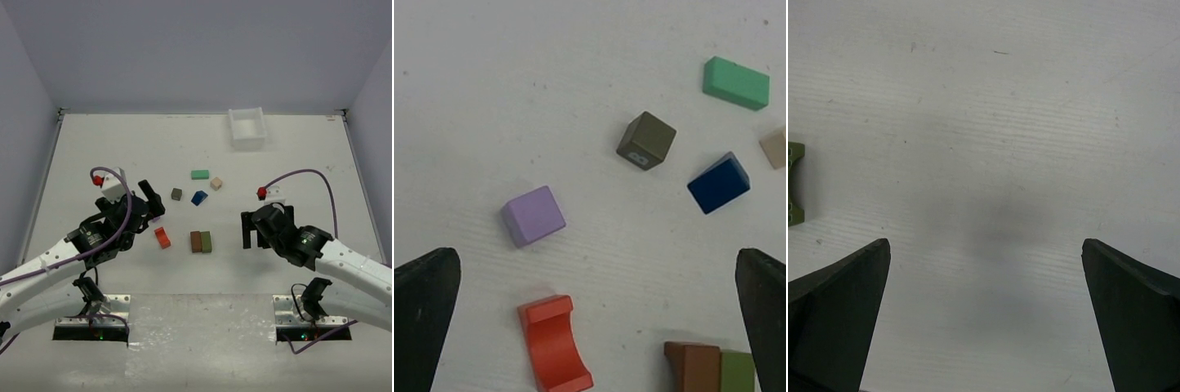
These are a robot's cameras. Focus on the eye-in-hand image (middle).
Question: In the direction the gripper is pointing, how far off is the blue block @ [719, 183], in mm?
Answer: 174

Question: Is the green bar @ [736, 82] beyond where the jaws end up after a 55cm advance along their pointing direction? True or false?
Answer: false

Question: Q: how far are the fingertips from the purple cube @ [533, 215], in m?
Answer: 0.150

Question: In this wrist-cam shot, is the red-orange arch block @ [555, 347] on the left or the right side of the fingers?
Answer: left

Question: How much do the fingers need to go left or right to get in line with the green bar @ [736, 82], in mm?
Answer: 111 to the right

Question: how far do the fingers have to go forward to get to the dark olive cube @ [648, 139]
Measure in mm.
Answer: 177

